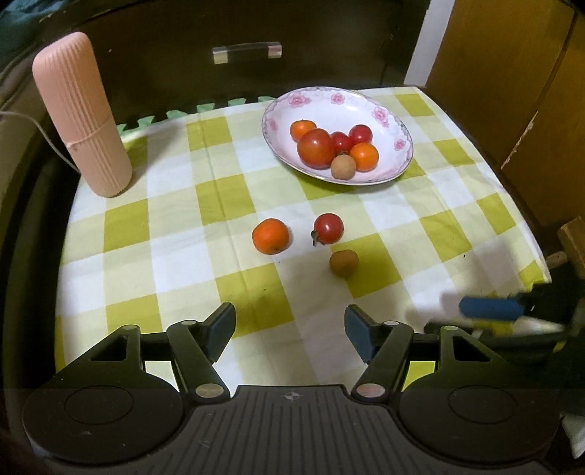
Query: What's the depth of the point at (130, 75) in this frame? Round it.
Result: It's roughly 27cm from the lens.
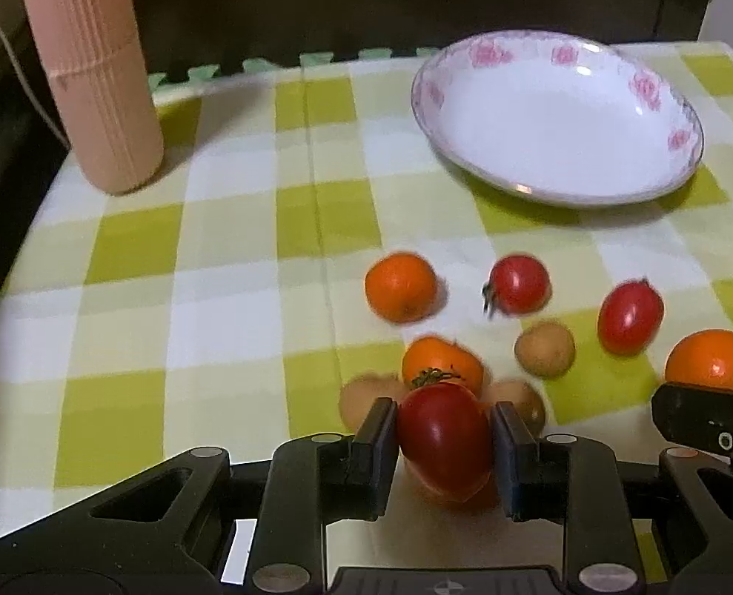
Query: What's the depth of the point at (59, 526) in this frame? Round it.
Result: It's roughly 7cm from the lens.
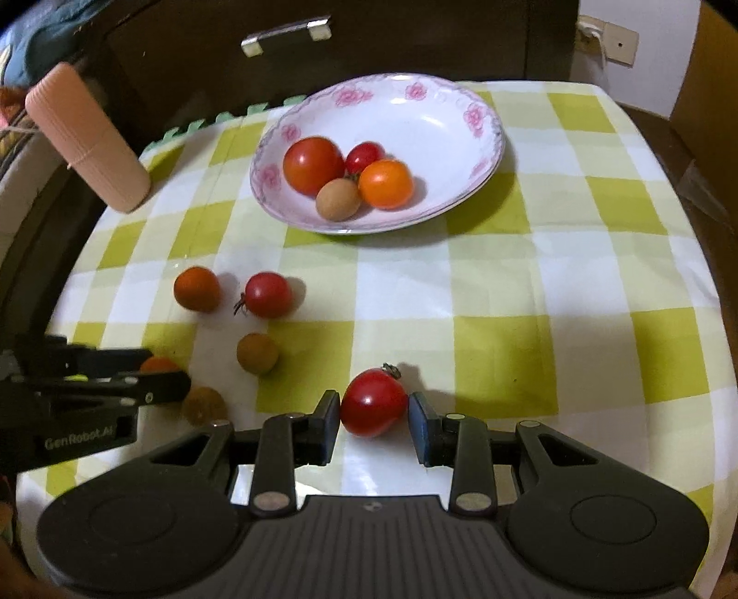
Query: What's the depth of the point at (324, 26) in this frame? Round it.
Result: It's roughly 22cm from the lens.
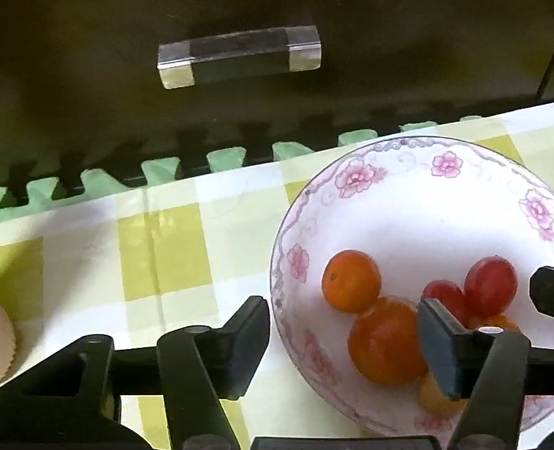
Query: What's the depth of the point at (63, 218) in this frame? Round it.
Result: It's roughly 30cm from the lens.
